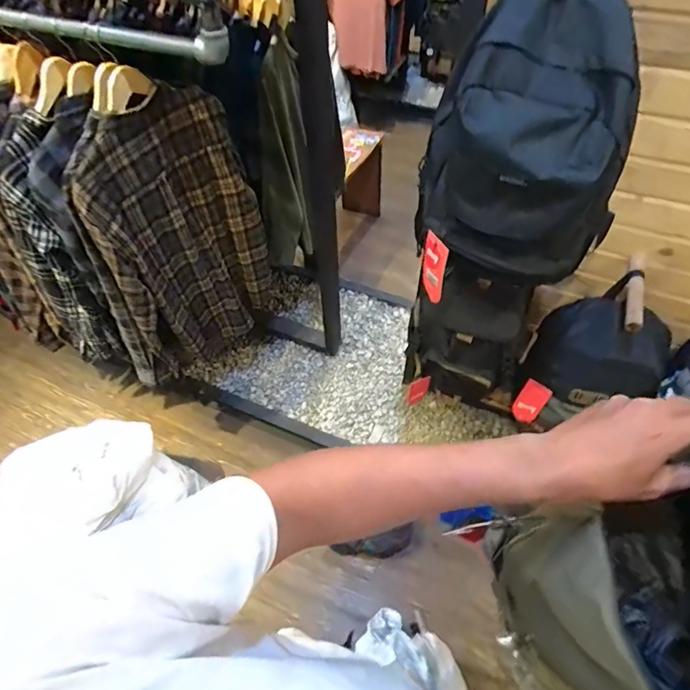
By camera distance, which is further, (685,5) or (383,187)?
(383,187)

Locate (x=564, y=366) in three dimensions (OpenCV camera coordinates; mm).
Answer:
(515, 50, 1016)

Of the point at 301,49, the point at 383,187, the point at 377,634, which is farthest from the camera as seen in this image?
the point at 383,187

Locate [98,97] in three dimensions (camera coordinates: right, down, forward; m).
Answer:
(-0.484, -0.487, 0.851)

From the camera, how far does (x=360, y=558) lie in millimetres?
1417

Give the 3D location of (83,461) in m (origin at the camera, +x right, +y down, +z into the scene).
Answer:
(-0.805, 0.357, 1.332)

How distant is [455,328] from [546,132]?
1.736 feet

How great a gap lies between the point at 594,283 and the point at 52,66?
50.20 inches

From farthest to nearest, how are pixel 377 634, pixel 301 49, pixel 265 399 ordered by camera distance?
pixel 265 399
pixel 377 634
pixel 301 49

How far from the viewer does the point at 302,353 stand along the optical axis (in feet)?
5.96

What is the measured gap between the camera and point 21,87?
0.88 meters

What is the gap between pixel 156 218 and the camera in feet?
3.53

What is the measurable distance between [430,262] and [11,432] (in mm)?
2044

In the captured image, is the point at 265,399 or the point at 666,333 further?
the point at 265,399

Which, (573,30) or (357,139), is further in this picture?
(357,139)

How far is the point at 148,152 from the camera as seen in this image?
99.5cm

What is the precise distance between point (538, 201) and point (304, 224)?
3.414ft

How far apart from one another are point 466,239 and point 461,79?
0.733 feet

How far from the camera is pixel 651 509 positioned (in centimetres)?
48.2

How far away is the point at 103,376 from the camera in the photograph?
6.520 feet

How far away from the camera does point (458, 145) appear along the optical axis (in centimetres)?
59.9

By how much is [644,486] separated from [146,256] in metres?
1.06

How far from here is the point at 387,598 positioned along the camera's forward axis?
1367mm
